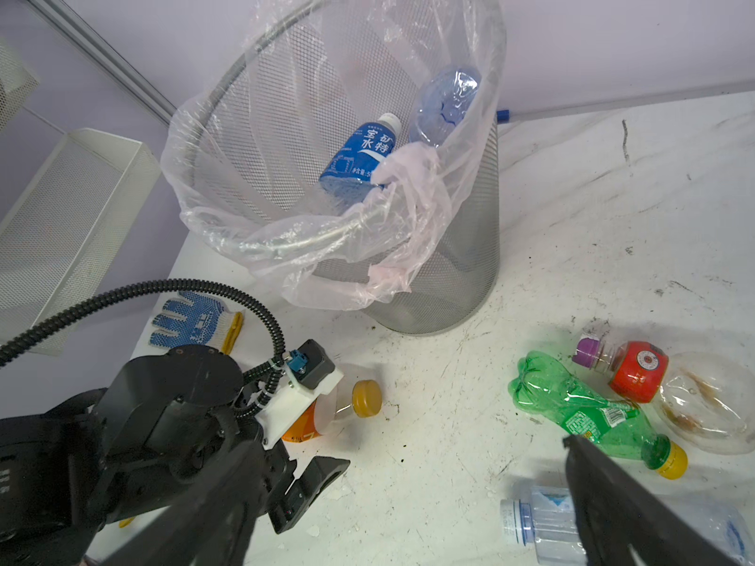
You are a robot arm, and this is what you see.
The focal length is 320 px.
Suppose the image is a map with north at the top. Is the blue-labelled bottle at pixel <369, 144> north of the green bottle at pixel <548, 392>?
Yes
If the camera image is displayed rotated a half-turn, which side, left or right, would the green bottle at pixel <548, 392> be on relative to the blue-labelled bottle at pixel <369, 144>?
Left
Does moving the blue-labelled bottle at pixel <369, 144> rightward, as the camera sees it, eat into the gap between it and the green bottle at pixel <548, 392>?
Yes
